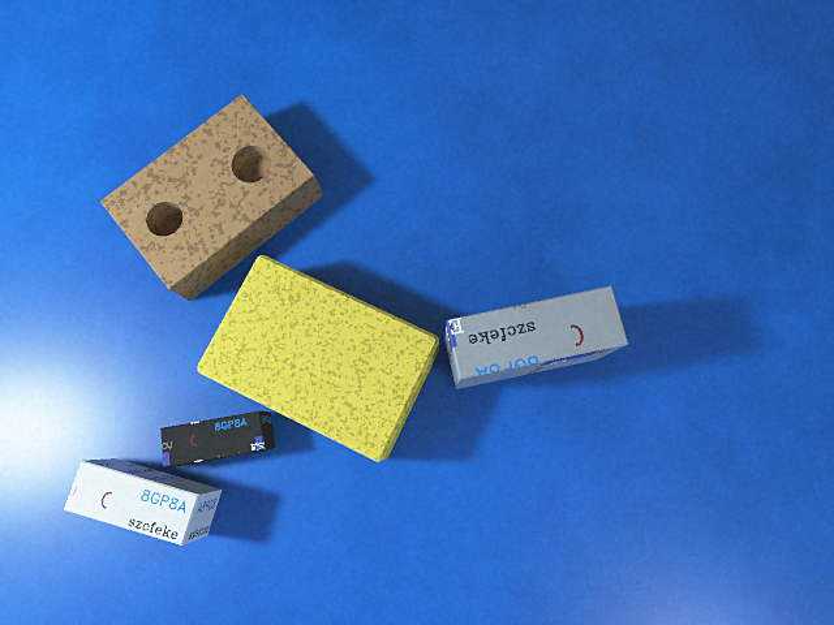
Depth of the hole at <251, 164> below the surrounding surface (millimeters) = 13mm
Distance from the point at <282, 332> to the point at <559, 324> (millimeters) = 140mm
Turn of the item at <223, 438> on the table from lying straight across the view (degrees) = 10 degrees
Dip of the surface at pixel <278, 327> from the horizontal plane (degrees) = 0 degrees
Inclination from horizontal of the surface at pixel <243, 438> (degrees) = 0 degrees
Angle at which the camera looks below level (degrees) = 78 degrees
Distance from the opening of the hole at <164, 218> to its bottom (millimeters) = 17mm
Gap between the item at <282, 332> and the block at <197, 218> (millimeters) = 21mm
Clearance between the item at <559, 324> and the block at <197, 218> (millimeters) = 116mm
